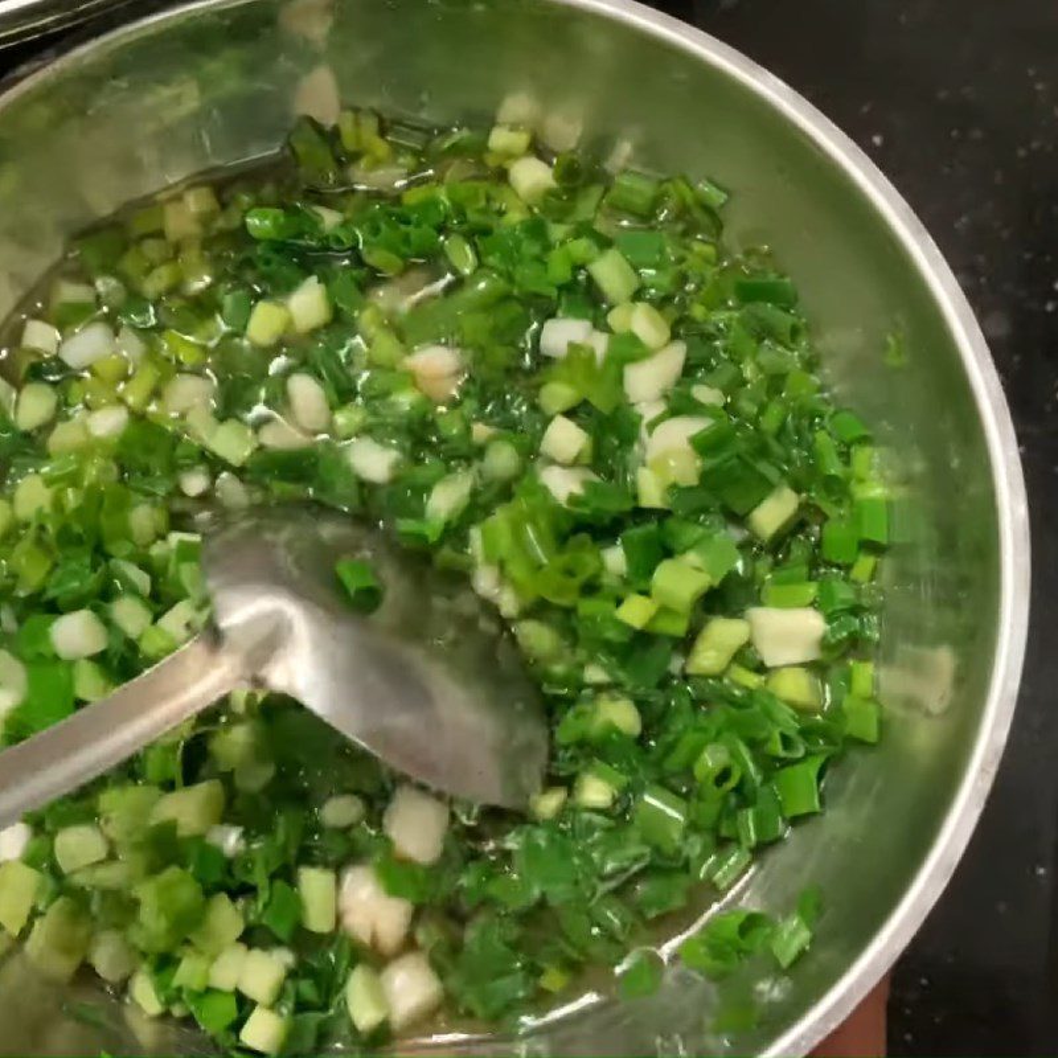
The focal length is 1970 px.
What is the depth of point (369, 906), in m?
0.292
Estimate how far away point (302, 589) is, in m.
0.280
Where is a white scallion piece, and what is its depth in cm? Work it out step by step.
Position in the image: (372, 911)
Opposite edges: (345, 870), (398, 948)
Size in the image = √((398 - 345)² + (948 - 870)²) = 94 px
Actual size ≈ 1.4 cm
Distance from the camera = focal length × actual size / size in the image = 1970 × 1.4 / 94 = 29.3 cm
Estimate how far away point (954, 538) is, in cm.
28.1
